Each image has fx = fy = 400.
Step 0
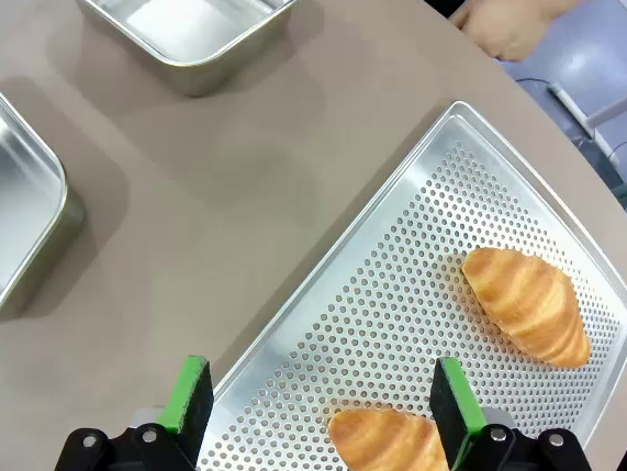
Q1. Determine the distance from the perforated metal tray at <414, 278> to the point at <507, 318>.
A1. 7.5 cm

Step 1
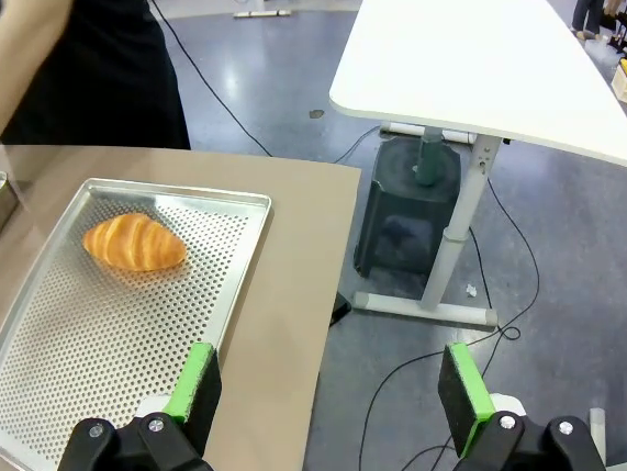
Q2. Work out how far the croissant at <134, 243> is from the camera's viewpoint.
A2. 41.6 cm

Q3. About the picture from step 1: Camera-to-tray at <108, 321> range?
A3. 40.4 cm

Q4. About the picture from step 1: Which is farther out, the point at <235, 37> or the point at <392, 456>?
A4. The point at <235, 37>

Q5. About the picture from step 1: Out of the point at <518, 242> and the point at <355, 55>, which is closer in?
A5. The point at <355, 55>

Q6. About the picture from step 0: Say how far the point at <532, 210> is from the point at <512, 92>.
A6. 11.5 cm

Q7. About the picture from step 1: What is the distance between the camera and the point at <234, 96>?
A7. 224.2 cm

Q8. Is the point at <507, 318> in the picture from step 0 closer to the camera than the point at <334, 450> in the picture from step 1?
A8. Yes

